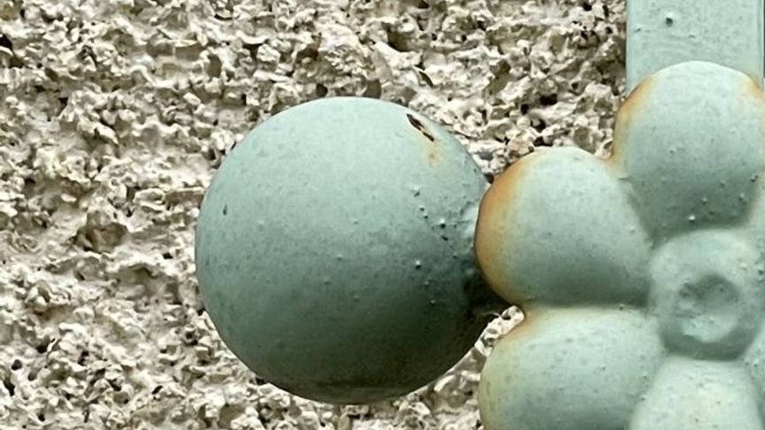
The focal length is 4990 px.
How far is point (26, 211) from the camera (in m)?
1.071
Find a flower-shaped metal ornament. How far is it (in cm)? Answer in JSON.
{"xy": [705, 310], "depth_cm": 82.5}
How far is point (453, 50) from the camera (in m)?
1.072
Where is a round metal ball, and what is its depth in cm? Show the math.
Pixel: (345, 252)
Edge pixels: (322, 100), (368, 402)
Span in pixels = √((368 - 322)² + (402 - 100)²) = 305 px
True span ≈ 5.2 cm
Distance from the camera = focal length × true span / span in pixels = 4990 × 5.2 / 305 = 85.1 cm
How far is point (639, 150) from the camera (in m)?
0.822
